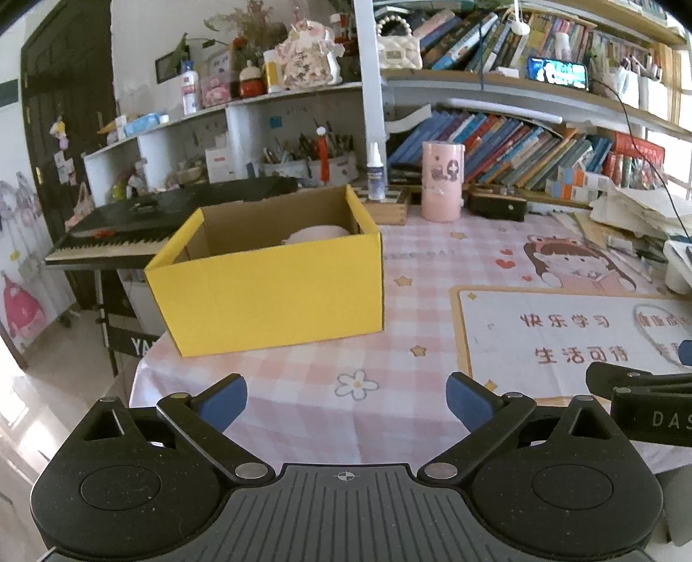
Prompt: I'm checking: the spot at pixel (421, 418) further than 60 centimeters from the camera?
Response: no

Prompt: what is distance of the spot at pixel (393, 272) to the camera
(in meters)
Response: 0.461 meters or so.

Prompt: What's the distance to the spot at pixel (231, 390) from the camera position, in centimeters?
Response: About 11.9 centimeters from the camera.

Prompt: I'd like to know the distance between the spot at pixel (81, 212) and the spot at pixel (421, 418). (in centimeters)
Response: About 194.7 centimeters apart.

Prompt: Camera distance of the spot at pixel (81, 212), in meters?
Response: Around 1.288 meters.

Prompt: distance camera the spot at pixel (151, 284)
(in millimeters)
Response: That's 276 millimeters.

